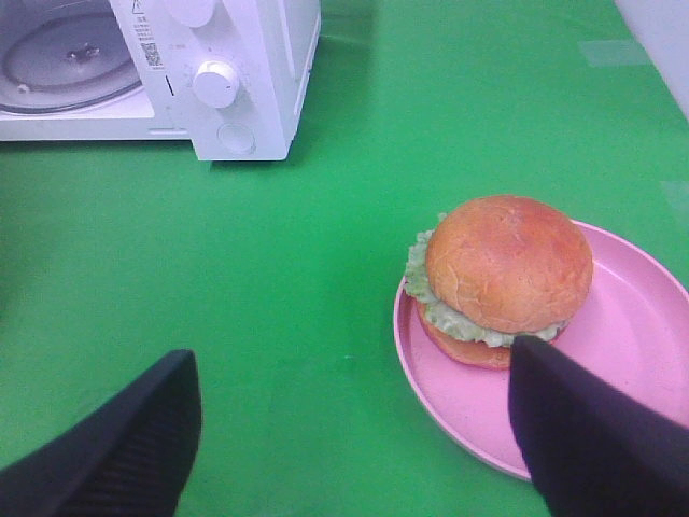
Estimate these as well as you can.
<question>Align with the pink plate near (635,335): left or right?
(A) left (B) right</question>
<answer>B</answer>
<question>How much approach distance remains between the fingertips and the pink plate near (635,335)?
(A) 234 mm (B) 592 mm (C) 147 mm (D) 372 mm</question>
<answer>A</answer>
